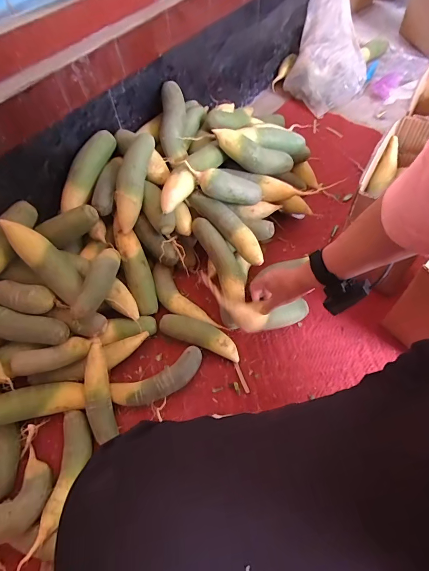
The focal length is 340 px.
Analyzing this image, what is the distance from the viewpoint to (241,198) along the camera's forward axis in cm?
75.1

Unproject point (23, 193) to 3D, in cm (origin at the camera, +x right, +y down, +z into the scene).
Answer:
(-41.6, -20.0, 74.0)

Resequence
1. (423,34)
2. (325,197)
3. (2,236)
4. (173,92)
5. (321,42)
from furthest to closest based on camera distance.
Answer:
(423,34), (321,42), (325,197), (173,92), (2,236)

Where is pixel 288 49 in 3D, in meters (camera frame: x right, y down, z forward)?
(0.285, -0.908, 1.298)

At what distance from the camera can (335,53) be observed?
4.060 feet

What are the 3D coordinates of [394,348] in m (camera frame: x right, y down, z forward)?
(0.367, 0.129, 0.677)

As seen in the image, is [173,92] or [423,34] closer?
[173,92]

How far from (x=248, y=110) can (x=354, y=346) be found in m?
0.917

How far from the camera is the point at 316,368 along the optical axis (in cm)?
68.7

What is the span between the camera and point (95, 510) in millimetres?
208

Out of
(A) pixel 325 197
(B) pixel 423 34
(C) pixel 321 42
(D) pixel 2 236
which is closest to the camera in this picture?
(D) pixel 2 236

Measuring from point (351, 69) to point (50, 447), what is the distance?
1429mm

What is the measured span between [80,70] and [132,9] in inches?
9.38

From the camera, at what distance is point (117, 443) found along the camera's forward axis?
9.30 inches

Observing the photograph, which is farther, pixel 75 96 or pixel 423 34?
pixel 423 34

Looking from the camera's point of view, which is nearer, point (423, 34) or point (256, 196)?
point (256, 196)

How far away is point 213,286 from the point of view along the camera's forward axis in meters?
0.585

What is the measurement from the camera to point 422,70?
4.116ft

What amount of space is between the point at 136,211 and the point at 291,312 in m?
0.400

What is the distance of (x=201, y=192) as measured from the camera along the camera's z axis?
77.2 cm

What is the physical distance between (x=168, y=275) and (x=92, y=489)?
23.91 inches

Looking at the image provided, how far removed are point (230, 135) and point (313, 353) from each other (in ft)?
1.683

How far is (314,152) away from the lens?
1050mm
